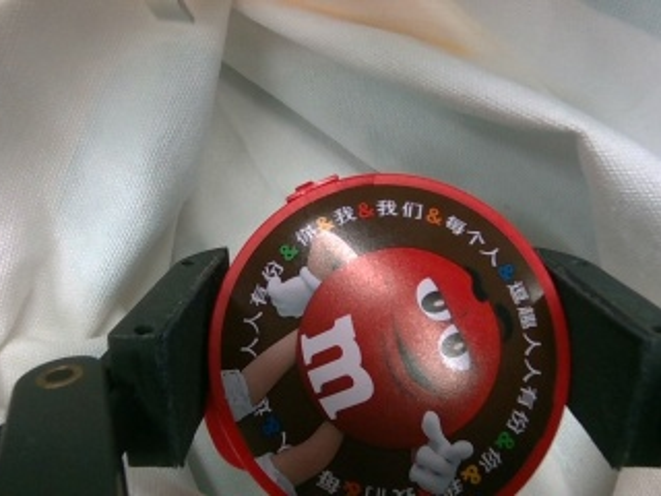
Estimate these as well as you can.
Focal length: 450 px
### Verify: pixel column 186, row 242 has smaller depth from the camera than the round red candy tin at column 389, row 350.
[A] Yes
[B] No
[B]

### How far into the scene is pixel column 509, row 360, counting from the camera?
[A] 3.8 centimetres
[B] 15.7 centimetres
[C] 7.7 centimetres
[C]

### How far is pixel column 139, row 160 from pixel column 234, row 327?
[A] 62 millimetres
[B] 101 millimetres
[A]

